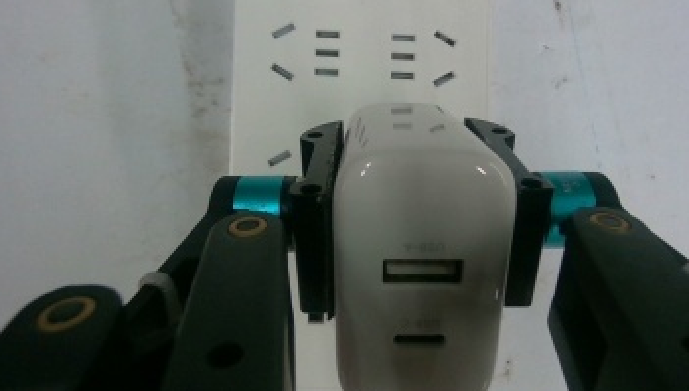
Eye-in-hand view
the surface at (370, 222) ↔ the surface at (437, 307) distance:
0.022 m
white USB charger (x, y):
(425, 271)
